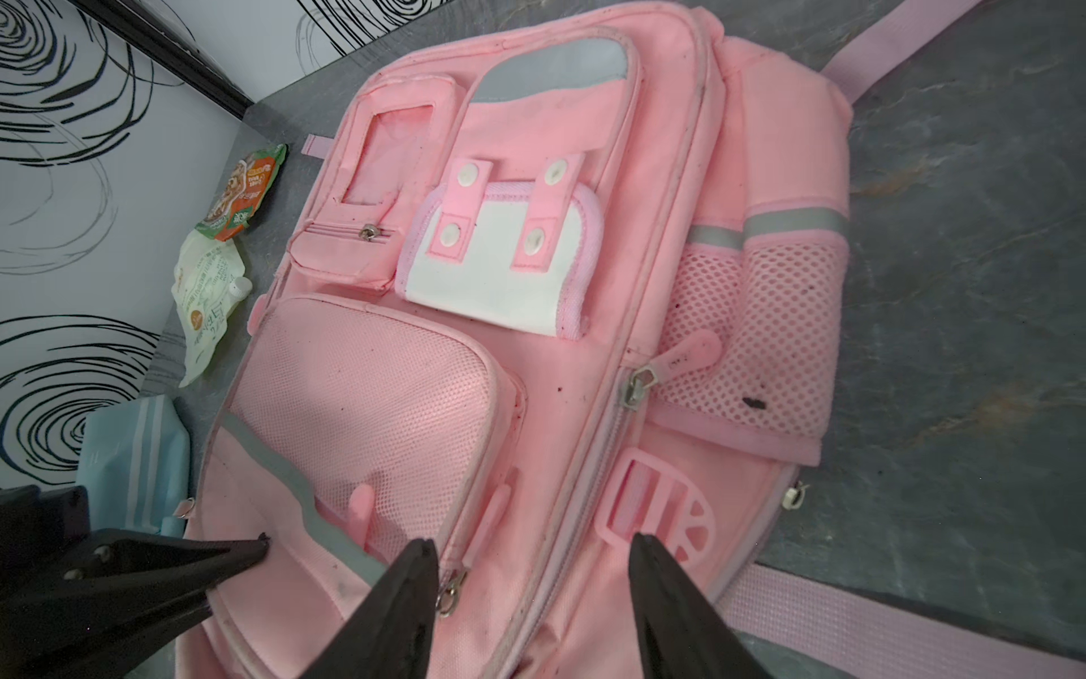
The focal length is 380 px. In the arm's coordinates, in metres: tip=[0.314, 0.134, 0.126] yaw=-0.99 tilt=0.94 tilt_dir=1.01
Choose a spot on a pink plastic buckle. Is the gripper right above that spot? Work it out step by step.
Pink plastic buckle: at (651, 505)
Going straight down, the gripper lands at: (599, 531)
Offset right in the image ≈ 0.019 m
Offset up in the image ≈ 0.008 m
Image right, in the arm's axes = (cos(yaw), sin(yaw)) = (cos(-0.99), sin(-0.99)) = (0.549, -0.836)
Image up, in the arm's axes = (-sin(yaw), cos(yaw)) = (0.836, 0.549)
Move = offset right · image right + offset up · image up = 0.019 · (0.549, -0.836) + 0.008 · (0.836, 0.549) = (0.017, -0.011) m
New position = tip + move = (0.314, 0.134) + (0.017, -0.011) = (0.331, 0.123) m
Length of the move = √(0.017² + (-0.011)²) = 0.02025 m
Lined up (within 0.02 m)? 0.02025 ≥ 0.02, so no
